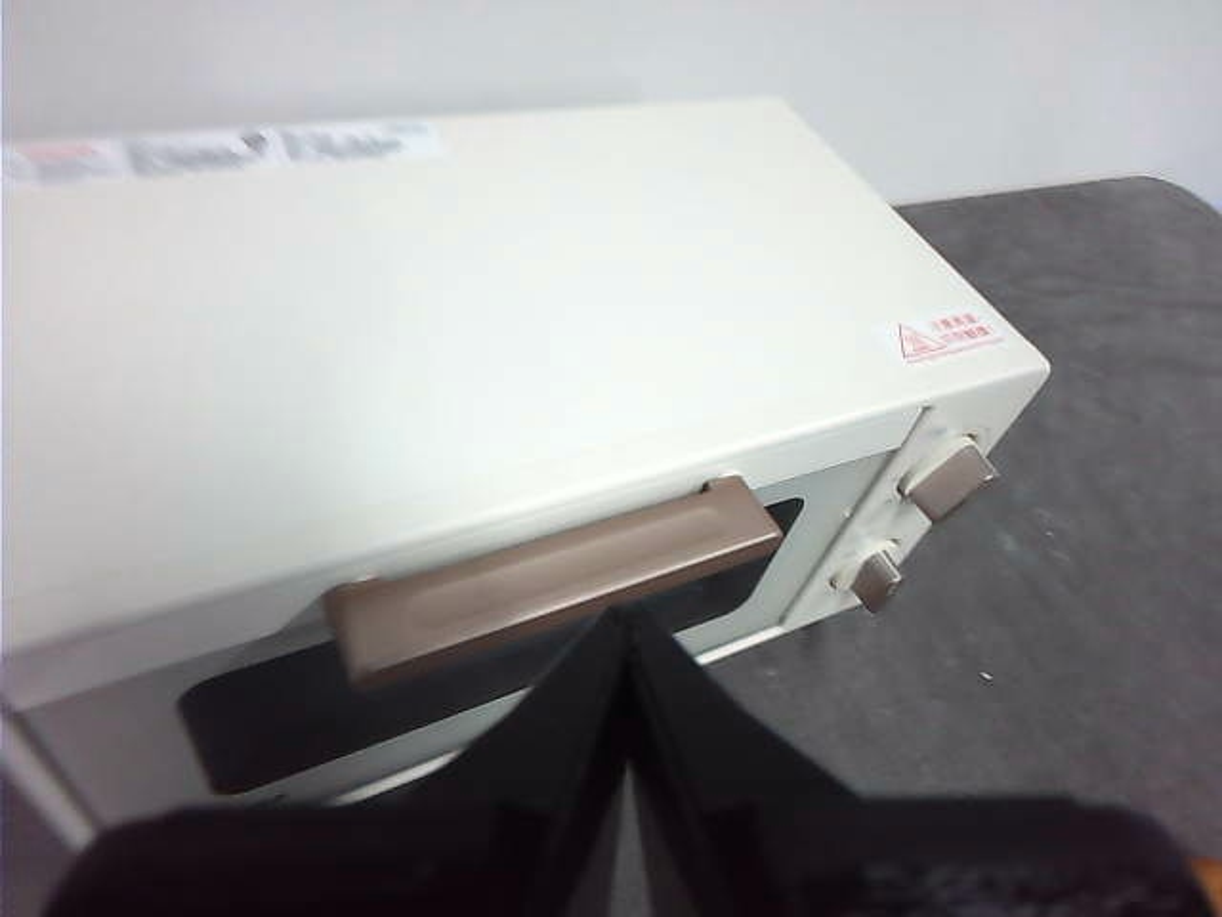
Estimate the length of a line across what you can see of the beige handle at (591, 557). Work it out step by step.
Physical size ~ 13.4 cm
Endpoints: (338, 642), (757, 502)
Size in pixels = sqrt((757 - 338)**2 + (642 - 502)**2) = 442 px
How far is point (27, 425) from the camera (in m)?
0.239
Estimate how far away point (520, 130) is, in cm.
38.7
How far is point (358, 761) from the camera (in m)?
0.341
